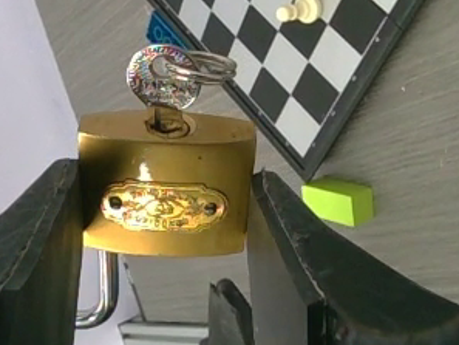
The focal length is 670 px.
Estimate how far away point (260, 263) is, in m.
0.115
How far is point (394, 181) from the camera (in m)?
0.482
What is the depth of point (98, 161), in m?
0.136
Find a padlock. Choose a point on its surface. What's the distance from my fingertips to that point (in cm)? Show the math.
Where the fingertips would meet: at (169, 180), depth ≈ 14.9 cm
Padlock: at (167, 157), depth ≈ 13.4 cm
Forward = object depth - fingertip depth = 13.4 - 14.9 = -1.5 cm
Right of the fingertips ≈ 0.0 cm
Down from the fingertips ≈ -0.6 cm
Total distance = √(forward² + right² + down²) = √((-1.5)² + 0.0² + (-0.6)²) = 1.6 cm
